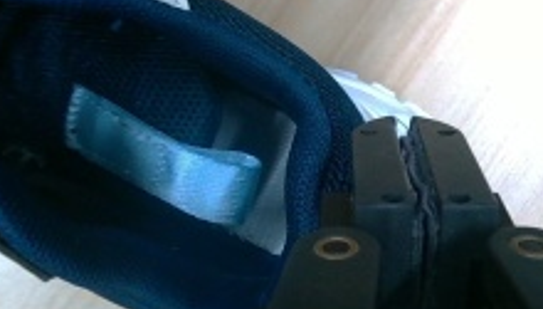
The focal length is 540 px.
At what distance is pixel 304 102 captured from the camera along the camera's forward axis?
11.7 cm

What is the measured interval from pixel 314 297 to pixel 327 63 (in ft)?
0.462

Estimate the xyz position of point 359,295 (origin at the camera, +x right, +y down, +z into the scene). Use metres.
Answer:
(0.011, 0.018, 0.067)

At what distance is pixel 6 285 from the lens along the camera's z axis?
22.1cm

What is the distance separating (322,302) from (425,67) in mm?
144

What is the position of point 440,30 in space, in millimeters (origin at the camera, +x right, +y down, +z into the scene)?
(62, -45, 190)

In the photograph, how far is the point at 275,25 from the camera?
7.90 inches

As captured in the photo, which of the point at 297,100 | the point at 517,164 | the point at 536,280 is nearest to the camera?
the point at 536,280

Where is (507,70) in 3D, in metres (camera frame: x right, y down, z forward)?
(0.086, -0.031, 0.187)

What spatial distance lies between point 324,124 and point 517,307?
63mm

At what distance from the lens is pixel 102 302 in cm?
21.6

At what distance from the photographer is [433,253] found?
0.084m

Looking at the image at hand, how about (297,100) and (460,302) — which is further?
(297,100)

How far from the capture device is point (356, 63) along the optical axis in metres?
0.196

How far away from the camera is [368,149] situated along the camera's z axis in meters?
0.105

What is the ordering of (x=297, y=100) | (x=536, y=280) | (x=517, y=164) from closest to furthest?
1. (x=536, y=280)
2. (x=297, y=100)
3. (x=517, y=164)

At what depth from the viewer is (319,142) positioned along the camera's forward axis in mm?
117

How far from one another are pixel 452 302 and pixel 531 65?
133 millimetres

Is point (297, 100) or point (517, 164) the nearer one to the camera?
point (297, 100)

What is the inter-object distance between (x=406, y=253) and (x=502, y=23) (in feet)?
0.445

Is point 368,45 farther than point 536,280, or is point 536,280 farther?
point 368,45

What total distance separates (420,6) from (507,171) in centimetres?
6.9

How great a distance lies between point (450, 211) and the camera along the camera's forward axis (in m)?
0.082
